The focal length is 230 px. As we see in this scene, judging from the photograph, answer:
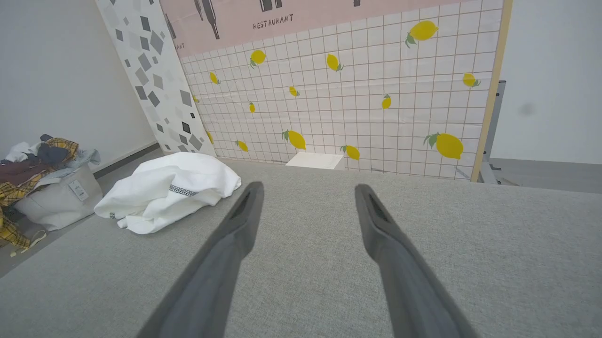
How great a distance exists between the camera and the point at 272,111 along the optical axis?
102.7cm

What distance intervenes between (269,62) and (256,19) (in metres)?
0.154

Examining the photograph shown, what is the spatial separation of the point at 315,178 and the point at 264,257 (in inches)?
7.34

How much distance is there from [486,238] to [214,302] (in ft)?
0.917

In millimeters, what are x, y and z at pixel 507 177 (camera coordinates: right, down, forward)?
(796, 35, 864)

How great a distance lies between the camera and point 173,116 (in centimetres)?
136.7

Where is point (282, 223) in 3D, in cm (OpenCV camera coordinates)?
(-2.5, 7.4, 30.7)

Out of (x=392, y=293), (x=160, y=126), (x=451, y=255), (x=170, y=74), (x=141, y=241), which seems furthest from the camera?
(x=160, y=126)

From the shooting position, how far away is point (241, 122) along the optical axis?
1.148 metres

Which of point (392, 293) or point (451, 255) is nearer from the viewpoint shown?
point (392, 293)

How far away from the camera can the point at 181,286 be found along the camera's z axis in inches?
2.39

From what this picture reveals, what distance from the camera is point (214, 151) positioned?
1343 millimetres

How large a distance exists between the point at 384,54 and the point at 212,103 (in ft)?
2.774

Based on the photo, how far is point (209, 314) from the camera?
6.0 cm

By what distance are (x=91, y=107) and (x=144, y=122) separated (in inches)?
14.66

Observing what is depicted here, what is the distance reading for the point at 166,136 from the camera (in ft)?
4.992

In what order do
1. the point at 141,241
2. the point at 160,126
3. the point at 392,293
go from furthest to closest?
1. the point at 160,126
2. the point at 141,241
3. the point at 392,293

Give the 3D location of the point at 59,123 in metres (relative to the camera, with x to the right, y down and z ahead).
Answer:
(-1.574, -0.290, 1.425)

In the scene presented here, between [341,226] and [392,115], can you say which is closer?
[341,226]

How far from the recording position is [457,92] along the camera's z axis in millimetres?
677

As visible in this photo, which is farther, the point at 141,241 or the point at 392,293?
the point at 141,241

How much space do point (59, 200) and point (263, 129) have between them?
105.3cm

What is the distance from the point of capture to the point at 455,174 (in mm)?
789
